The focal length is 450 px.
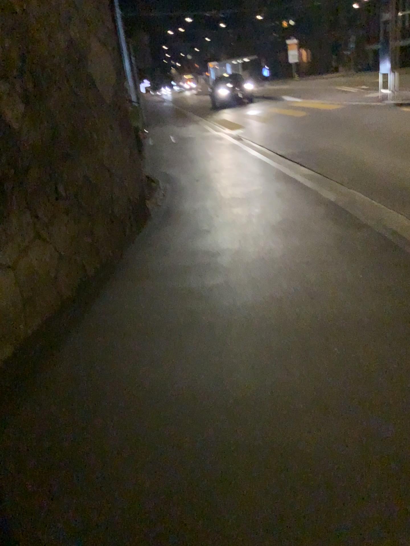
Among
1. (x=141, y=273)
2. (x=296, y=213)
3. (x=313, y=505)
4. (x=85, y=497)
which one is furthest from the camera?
(x=296, y=213)

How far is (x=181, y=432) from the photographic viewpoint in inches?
77.6

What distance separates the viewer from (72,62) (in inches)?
144

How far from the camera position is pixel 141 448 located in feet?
6.27

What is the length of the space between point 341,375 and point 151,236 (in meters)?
2.79

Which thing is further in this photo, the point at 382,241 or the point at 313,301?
the point at 382,241

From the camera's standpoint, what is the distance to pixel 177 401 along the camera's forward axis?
2166 mm

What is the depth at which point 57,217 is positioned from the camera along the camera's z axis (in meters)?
3.33

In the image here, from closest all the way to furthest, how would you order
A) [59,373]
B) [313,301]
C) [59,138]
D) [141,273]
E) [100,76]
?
[59,373], [313,301], [59,138], [141,273], [100,76]

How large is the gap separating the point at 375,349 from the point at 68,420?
5.18 feet

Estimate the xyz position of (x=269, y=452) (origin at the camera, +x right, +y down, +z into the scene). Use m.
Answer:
(0.26, 0.74, 1.82)

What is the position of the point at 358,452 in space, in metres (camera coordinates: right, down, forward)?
(0.60, 0.72, 1.77)

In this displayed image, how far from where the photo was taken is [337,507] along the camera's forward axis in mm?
1562

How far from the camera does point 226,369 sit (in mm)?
2363

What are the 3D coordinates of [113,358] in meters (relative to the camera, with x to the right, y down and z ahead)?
(-0.52, 0.52, 2.58)

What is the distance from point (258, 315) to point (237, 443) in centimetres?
108

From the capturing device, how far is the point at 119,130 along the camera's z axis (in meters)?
4.57

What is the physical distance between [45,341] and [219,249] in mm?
1741

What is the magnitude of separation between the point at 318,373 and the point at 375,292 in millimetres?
985

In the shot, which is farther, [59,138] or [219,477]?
[59,138]

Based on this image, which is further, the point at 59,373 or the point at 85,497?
the point at 59,373

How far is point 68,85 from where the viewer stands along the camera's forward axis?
3557mm

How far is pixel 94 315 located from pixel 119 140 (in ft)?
7.13
